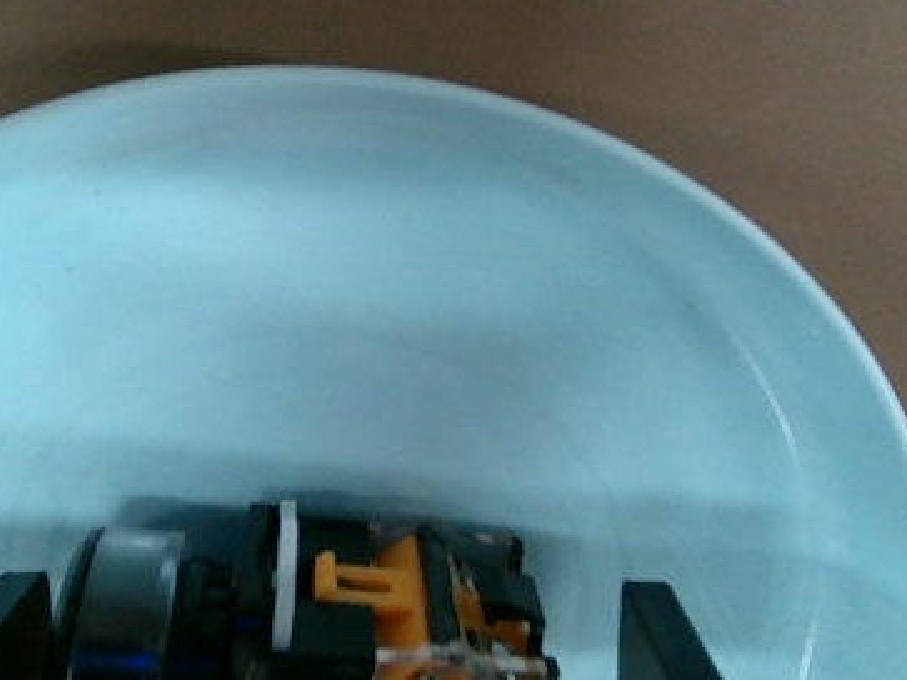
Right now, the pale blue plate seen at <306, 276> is 0.063 m from the gripper tips.
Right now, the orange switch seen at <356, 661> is 0.041 m from the gripper tips.
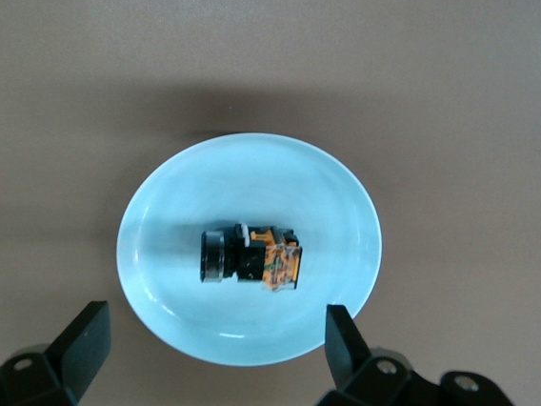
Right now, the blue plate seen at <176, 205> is 0.108 m from the gripper tips.
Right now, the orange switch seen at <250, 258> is 0.077 m from the gripper tips.
